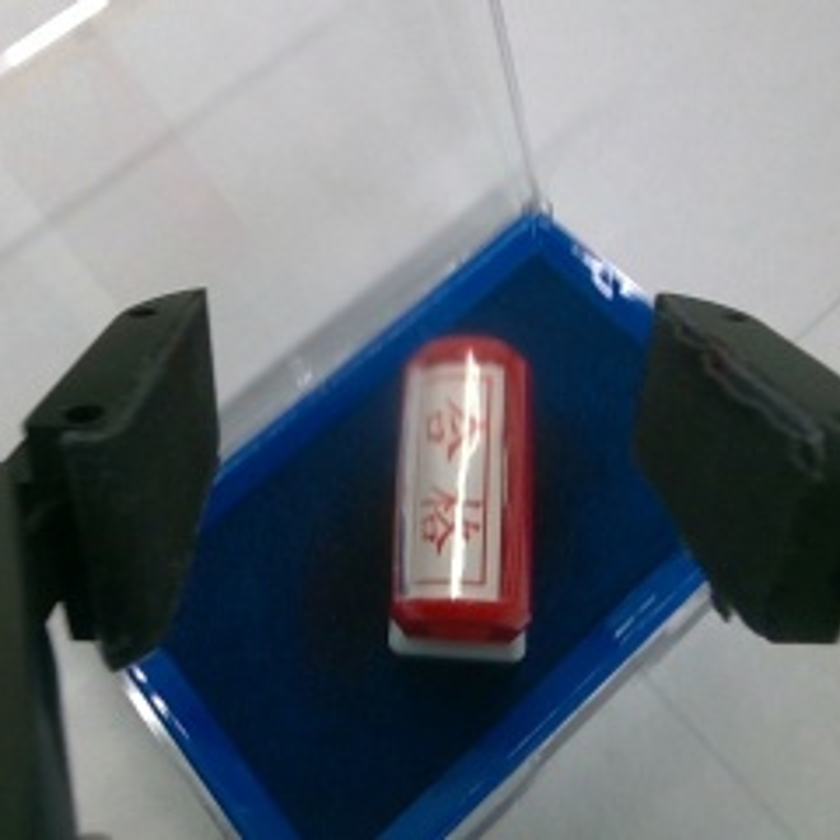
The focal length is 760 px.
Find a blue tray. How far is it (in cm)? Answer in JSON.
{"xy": [344, 743], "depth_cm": 14.0}
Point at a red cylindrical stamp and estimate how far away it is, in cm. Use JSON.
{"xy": [463, 523], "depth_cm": 13.0}
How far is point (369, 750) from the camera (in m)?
0.139
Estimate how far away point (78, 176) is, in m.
0.211
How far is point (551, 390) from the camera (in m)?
0.162
